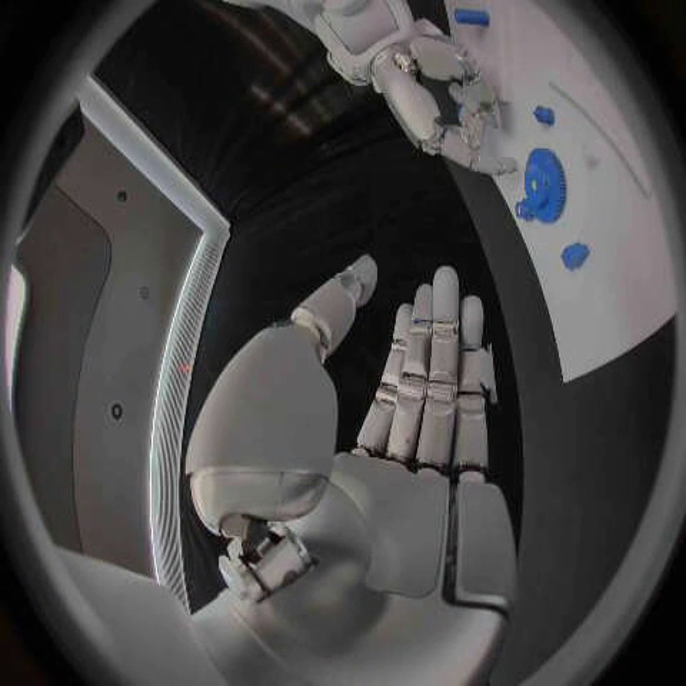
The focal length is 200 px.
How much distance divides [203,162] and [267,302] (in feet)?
3.835

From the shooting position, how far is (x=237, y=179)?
49.01 inches

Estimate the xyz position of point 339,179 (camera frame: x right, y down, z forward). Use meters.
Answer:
(-0.042, -0.849, 1.082)

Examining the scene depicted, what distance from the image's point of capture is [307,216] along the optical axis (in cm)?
108.5

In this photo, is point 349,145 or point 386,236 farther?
point 349,145

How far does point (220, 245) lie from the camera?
1.467 m

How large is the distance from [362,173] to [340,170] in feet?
0.631

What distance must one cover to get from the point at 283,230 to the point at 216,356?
0.776m

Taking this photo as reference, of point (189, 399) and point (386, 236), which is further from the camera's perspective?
point (189, 399)

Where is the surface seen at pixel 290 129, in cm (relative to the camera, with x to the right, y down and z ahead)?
(-38.5, -120.3, 101.0)

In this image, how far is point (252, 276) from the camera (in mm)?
1144

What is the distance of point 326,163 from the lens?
1212 mm

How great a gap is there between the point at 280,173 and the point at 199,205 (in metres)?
0.718

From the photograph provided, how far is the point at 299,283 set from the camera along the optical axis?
36.97 inches

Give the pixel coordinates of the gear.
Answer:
(543, 177)

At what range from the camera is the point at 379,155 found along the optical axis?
1.009 meters

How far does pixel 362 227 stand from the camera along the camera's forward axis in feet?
2.875
